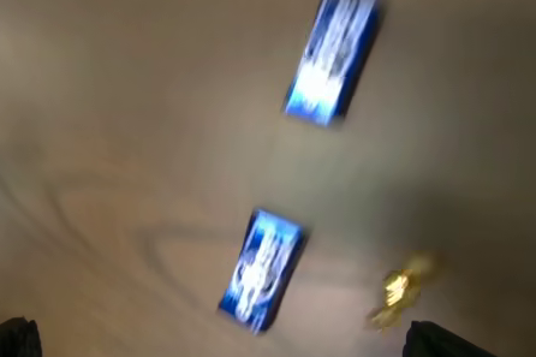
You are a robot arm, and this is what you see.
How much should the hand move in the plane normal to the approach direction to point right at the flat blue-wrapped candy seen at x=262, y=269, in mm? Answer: Right 21 millimeters; down 91 millimeters.
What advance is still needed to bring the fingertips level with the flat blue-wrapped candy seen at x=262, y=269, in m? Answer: 0.137 meters.
